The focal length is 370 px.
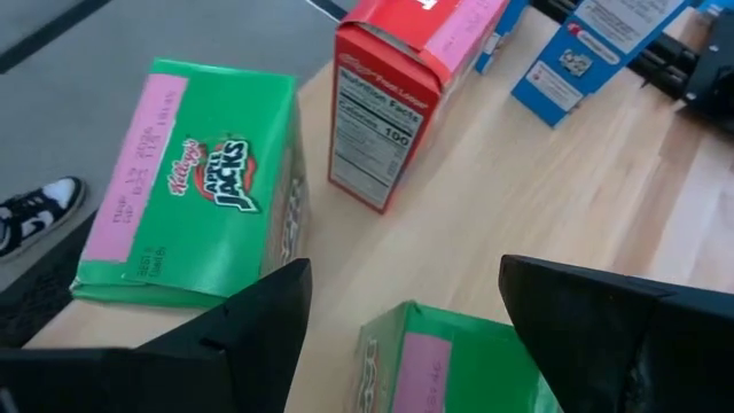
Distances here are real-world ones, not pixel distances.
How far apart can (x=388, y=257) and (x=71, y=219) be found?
49.20 inches

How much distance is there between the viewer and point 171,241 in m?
0.086

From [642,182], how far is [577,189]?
0.886 feet

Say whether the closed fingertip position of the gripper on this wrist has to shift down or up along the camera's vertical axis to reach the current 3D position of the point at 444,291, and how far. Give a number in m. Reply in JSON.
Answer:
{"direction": "down", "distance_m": 0.029}

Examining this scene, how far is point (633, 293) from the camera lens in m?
0.064

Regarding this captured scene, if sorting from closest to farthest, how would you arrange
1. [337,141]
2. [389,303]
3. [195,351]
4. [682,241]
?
[195,351] < [337,141] < [389,303] < [682,241]

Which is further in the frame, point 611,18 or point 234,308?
point 611,18

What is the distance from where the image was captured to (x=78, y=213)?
1100 millimetres

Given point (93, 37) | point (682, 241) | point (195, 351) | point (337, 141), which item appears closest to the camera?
point (195, 351)

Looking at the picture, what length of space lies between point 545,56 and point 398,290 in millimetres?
174

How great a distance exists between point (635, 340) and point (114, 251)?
10.4 centimetres

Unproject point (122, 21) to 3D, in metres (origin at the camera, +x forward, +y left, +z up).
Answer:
(1.356, 0.918, 0.698)

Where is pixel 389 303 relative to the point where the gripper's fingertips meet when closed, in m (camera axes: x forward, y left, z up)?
(0.102, -0.001, -0.034)

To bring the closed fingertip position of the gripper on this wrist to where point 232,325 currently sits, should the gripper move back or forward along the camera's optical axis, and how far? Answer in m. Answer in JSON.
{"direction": "back", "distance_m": 0.043}

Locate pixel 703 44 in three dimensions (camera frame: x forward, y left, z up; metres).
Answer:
(0.529, -0.479, 0.239)

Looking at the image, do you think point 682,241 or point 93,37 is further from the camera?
point 93,37

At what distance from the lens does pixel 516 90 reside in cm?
27.0

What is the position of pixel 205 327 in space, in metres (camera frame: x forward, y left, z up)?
(0.066, 0.029, -0.021)

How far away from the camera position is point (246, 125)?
99mm

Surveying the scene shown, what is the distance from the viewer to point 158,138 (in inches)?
3.74

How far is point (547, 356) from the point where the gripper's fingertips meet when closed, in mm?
42

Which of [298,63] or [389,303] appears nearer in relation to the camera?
[389,303]

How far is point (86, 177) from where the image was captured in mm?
1141

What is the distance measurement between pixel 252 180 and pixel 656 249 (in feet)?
1.594

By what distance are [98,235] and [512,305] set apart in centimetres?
10.3

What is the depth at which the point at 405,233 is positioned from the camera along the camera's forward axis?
0.747ft

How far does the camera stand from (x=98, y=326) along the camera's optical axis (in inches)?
7.35
